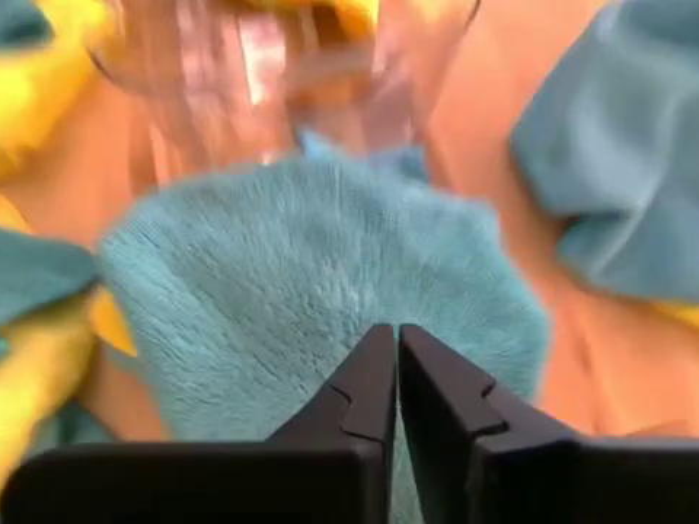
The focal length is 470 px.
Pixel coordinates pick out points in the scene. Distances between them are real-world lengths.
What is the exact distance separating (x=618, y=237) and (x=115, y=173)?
0.969ft

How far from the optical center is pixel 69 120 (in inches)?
12.20

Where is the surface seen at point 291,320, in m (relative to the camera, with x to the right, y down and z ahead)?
(-0.020, 0.021, 0.166)

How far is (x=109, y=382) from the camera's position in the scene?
25.6 centimetres

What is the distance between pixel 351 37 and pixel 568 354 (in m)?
0.249

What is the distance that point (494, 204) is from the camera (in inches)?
11.41

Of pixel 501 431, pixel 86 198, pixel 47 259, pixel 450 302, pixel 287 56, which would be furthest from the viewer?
pixel 287 56

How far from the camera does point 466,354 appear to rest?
15.5cm

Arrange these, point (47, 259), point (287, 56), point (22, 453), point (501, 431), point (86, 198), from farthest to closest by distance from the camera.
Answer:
point (287, 56) → point (86, 198) → point (47, 259) → point (22, 453) → point (501, 431)

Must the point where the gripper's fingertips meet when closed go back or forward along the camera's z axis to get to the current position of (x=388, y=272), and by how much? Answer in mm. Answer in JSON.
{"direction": "forward", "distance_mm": 61}

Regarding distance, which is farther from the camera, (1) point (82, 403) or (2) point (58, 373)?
(1) point (82, 403)

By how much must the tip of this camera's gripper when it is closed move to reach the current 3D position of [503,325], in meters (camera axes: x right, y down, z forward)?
(0.039, 0.002, 0.046)

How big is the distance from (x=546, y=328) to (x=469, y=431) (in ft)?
0.346

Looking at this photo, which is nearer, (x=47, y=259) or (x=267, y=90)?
(x=47, y=259)

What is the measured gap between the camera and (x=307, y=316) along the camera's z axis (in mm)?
165

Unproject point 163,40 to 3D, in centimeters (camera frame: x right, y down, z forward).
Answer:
(-13.0, -15.5, 33.1)

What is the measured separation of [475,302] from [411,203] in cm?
5.4

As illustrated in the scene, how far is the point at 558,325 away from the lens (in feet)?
0.869

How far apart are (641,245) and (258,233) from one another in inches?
7.93

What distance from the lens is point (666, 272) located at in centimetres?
24.3

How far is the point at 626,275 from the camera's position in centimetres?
25.5

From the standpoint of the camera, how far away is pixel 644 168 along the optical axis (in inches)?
9.67

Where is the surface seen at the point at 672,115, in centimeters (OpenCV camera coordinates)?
(16.5, -7.5, 23.8)

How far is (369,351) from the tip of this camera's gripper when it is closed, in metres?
0.023

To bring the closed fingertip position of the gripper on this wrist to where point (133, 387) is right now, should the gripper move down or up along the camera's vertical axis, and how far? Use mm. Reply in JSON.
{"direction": "down", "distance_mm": 49}

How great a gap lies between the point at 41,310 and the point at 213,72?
0.608ft

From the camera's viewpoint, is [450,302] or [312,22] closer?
[450,302]
